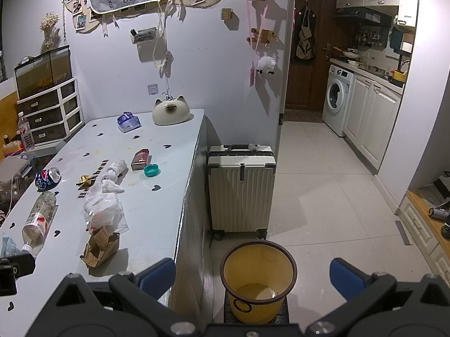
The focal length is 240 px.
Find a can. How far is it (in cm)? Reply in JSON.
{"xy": [51, 179], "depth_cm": 60.7}
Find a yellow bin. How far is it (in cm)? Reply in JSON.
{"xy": [259, 271], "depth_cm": 90.6}
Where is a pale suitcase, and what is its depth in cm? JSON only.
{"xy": [241, 174], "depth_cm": 117.9}
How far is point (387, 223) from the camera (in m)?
1.649
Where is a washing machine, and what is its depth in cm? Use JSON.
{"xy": [341, 79], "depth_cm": 244.8}
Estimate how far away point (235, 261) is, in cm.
82.9
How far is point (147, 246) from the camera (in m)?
0.488
